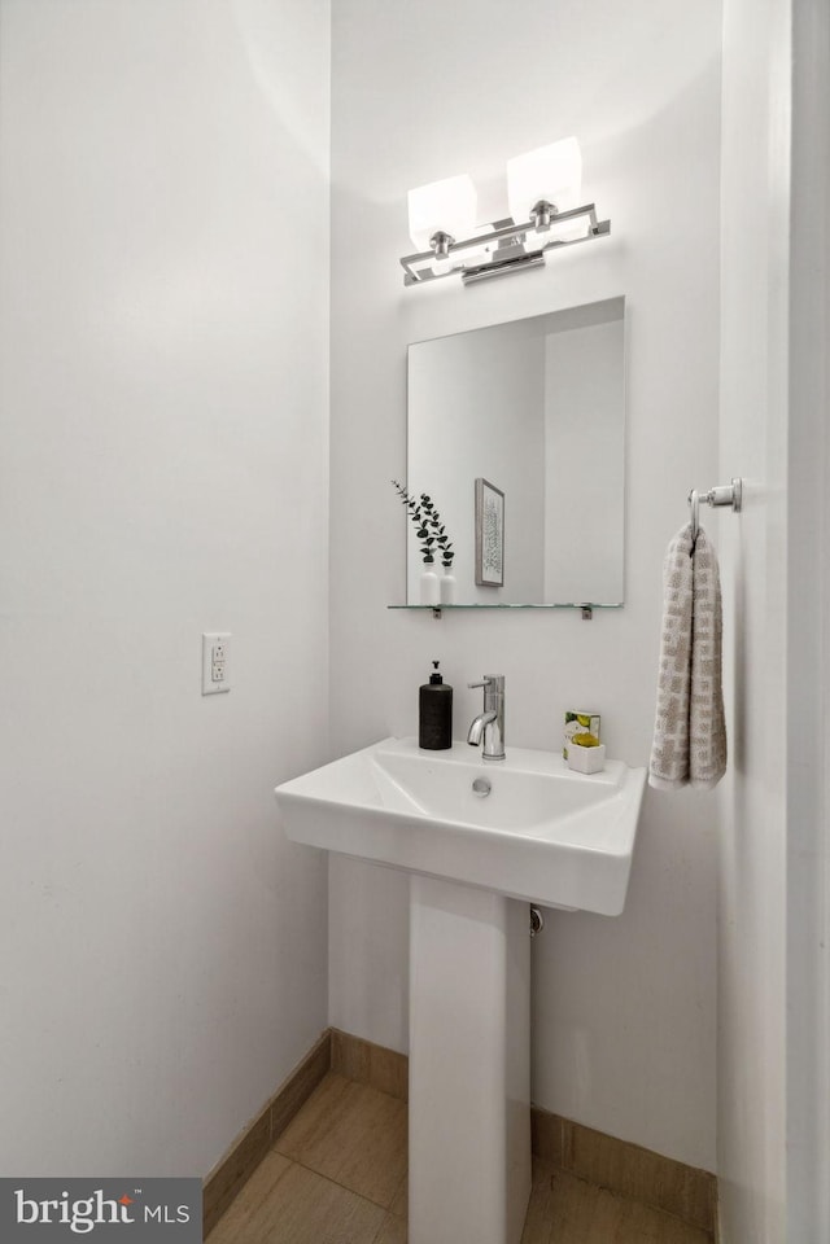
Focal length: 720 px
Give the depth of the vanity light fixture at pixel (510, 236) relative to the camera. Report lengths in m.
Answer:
1.601 meters
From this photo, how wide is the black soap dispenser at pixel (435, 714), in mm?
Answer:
76 millimeters
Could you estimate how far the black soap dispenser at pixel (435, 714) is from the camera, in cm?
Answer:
161.5 centimeters
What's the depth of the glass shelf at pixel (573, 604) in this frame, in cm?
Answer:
155.9 centimeters
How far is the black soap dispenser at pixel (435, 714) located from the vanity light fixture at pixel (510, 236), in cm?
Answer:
107.7 centimeters
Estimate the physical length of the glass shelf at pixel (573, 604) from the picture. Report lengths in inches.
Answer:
19.7 inches
